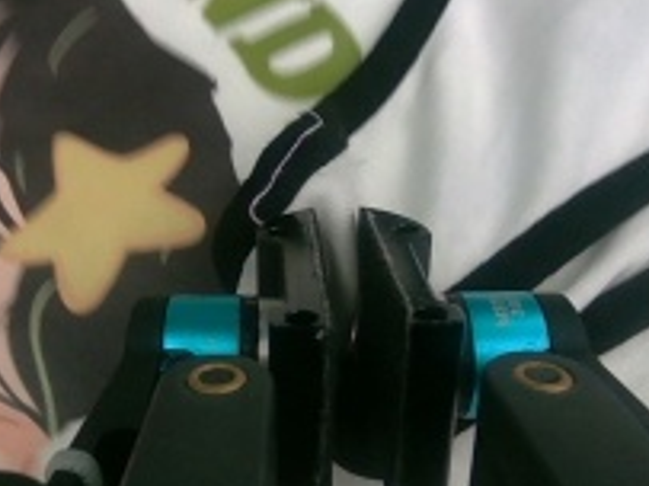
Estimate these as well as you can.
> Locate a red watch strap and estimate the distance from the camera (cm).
No red watch strap in view, so I can't say.
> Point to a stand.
I don't see the stand anywhere in the frame.
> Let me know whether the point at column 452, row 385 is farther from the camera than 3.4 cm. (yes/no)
Yes.
